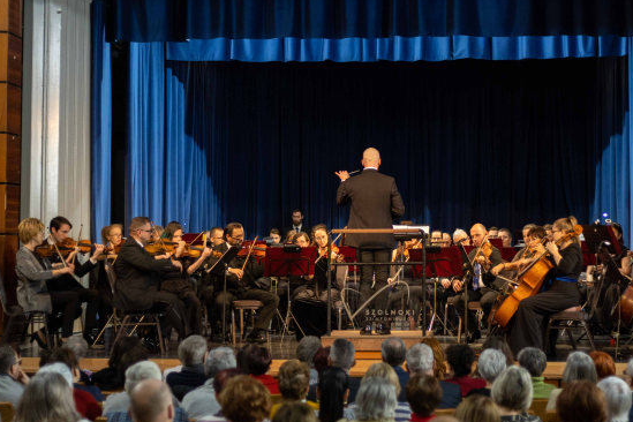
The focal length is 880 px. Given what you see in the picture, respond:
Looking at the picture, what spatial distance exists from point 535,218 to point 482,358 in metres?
11.7

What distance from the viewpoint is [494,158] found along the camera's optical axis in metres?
16.4

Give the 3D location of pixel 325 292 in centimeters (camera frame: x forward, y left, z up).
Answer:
(975, -10, -90)

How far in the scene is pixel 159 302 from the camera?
8.22m

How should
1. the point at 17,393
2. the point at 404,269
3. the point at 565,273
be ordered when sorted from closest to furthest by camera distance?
the point at 17,393 → the point at 565,273 → the point at 404,269

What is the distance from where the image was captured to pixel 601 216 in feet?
48.5

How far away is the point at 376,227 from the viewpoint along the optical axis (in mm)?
7701

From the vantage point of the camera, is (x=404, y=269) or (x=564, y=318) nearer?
(x=564, y=318)

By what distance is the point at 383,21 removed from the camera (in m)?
10.7

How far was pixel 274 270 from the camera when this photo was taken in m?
9.14

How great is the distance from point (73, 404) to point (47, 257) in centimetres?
543

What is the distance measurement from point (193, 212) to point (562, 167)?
266 inches

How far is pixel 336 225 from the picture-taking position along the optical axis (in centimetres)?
1666

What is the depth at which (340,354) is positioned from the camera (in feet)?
16.2

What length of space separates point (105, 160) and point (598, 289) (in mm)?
6286

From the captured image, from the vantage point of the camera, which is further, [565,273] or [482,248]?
[482,248]

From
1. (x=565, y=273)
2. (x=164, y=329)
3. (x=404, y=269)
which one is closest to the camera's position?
(x=565, y=273)

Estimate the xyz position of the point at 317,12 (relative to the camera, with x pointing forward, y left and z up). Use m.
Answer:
(10.47, -0.01, 2.38)

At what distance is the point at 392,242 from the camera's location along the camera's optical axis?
7.65 metres

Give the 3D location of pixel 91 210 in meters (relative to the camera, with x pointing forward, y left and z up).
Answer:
(10.71, 2.70, 0.01)

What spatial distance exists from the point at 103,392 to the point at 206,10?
645 cm

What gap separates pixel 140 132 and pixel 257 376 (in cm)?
947
